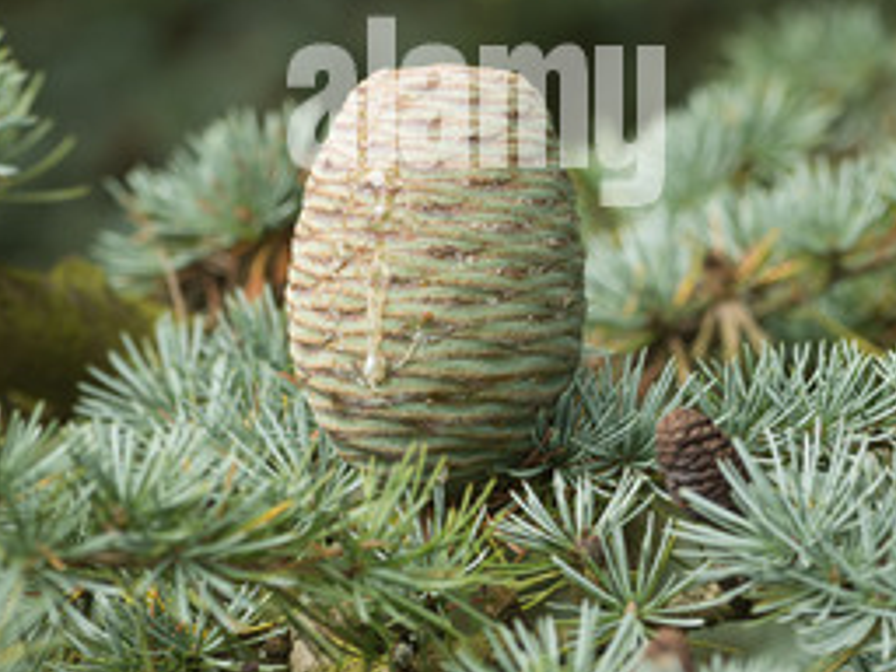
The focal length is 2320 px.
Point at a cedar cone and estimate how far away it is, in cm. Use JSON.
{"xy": [439, 271], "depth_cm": 38.1}
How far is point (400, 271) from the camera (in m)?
0.381
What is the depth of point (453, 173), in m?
0.386
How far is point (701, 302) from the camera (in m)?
0.472
